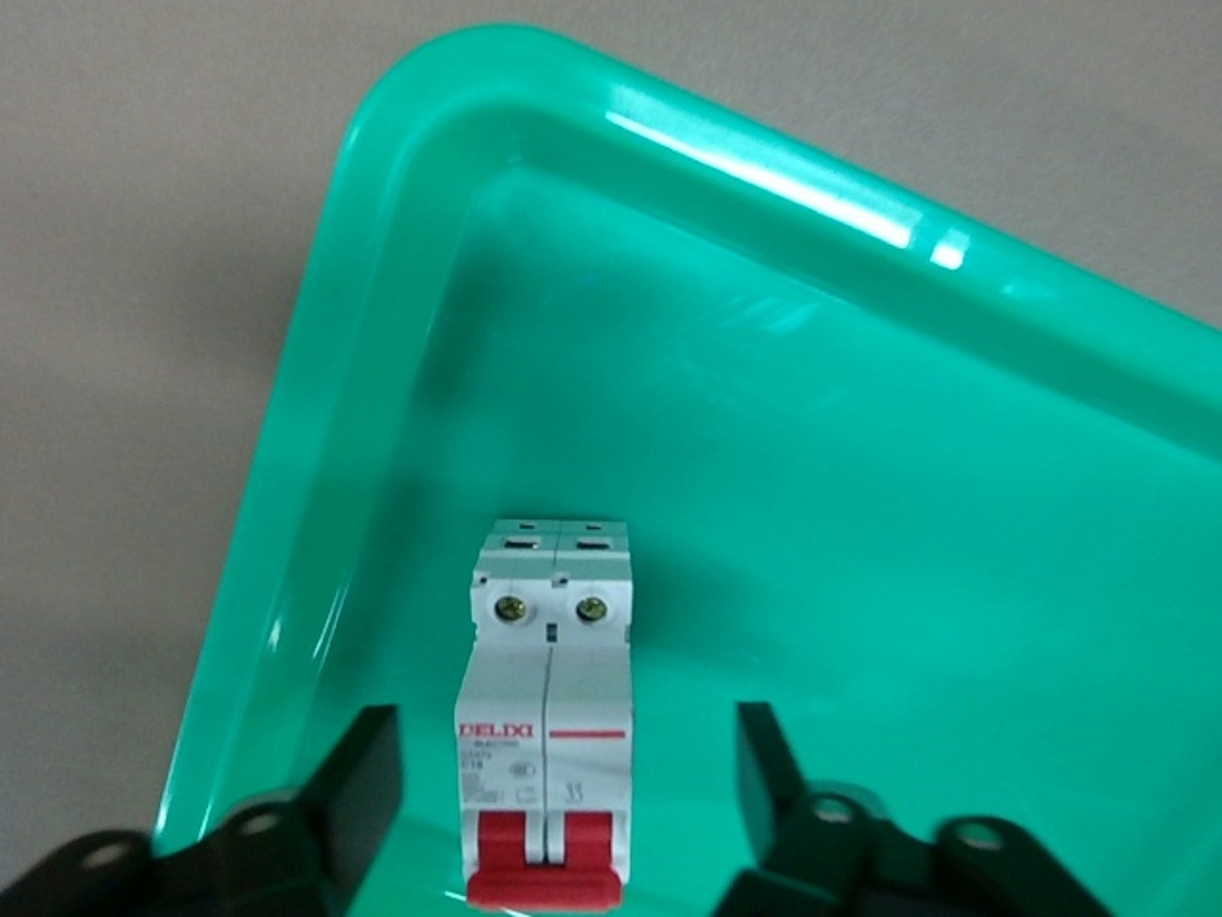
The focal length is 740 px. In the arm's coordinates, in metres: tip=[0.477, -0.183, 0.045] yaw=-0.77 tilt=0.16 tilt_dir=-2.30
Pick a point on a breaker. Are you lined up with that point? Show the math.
Breaker: pixel (550, 726)
Going straight down, the gripper lands at: (566, 730)
Error right in the image ≈ -0.002 m
Error up in the image ≈ 0.013 m
Image right, in the arm's axes = (cos(yaw), sin(yaw)) = (cos(-0.77), sin(-0.77)) = (0.718, -0.696)
Image up, in the arm's axes = (-sin(yaw), cos(yaw)) = (0.696, 0.718)
Move = error right × image right + error up × image up = -0.002 × (0.718, -0.696) + 0.013 × (0.696, 0.718) = (0.008, 0.011) m
Target = tip + move = (0.477, -0.183) + (0.008, 0.011) = (0.485, -0.172) m
Distance to move = √(0.008² + 0.011²) = 0.014 m
Lined up (within 0.02 m)? 0.014 < 0.02, so yes
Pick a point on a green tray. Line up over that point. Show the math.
Green tray: pixel (860, 533)
Going straight down, the gripper lands at: (566, 730)
Error right in the image ≈ 0.079 m
Error up in the image ≈ 0.028 m
Image right, in the arm's axes = (cos(yaw), sin(yaw)) = (cos(-0.77), sin(-0.77)) = (0.718, -0.696)
Image up, in the arm's axes = (-sin(yaw), cos(yaw)) = (0.696, 0.718)
Move = error right × image right + error up × image up = 0.079 × (0.718, -0.696) + 0.028 × (0.696, 0.718) = (0.076, -0.035) m
Target = tip + move = (0.477, -0.183) + (0.076, -0.035) = (0.553, -0.218) m
Distance to move = √(0.076² + (-0.035)²) = 0.084 m
Lined up already (within 0.02 m)? 0.084 ≥ 0.02, so no
